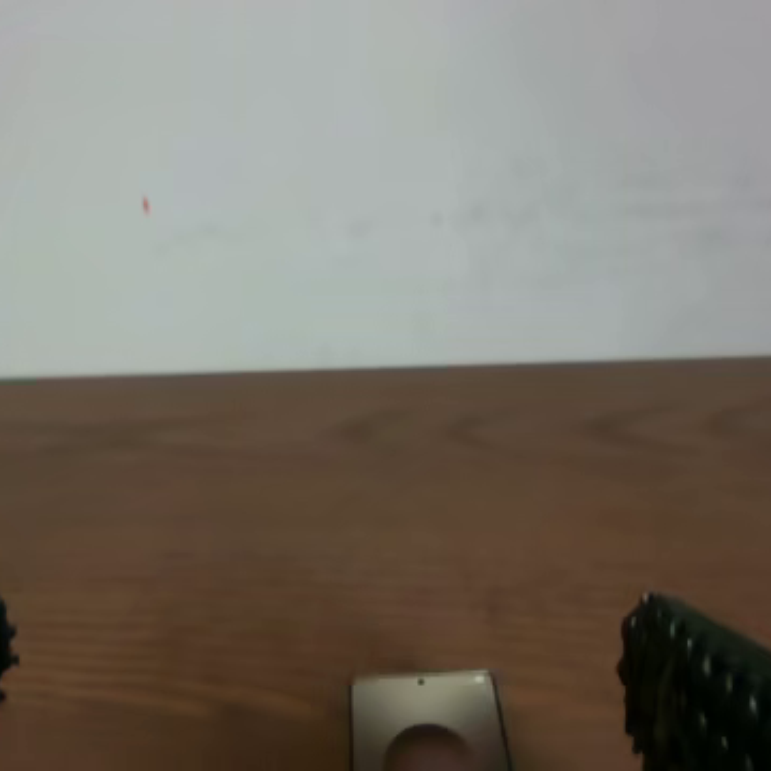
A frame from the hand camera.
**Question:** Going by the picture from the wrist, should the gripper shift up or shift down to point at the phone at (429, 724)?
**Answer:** Looks like down.

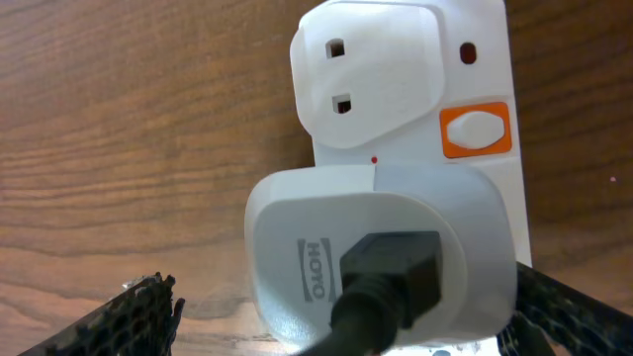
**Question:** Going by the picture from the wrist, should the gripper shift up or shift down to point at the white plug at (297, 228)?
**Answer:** Looks like up.

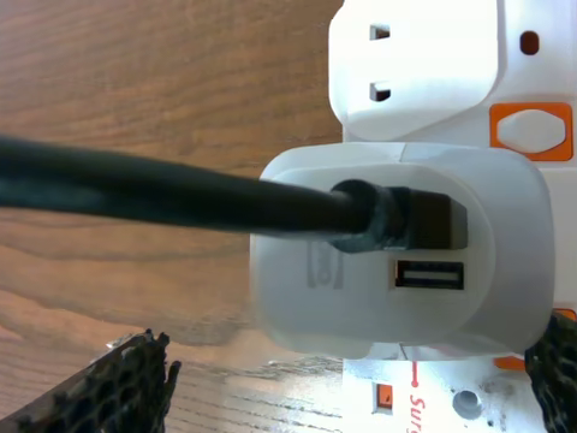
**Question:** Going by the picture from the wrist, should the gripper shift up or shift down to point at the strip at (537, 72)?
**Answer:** Looks like up.

